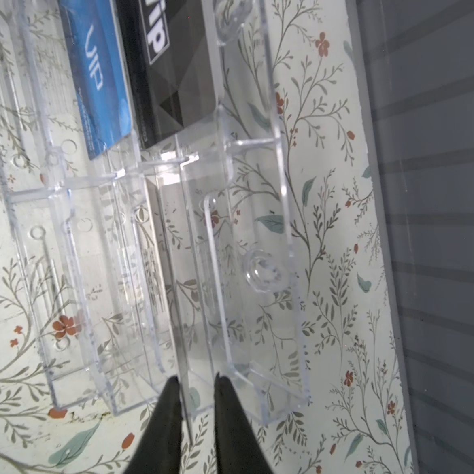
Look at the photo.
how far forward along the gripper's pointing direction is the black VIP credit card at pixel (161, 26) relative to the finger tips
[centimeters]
I'd say 5.3 centimeters.
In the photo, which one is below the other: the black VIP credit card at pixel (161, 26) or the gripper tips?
In the photo, the gripper tips are below the black VIP credit card at pixel (161, 26).
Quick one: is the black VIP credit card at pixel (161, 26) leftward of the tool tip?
Yes.
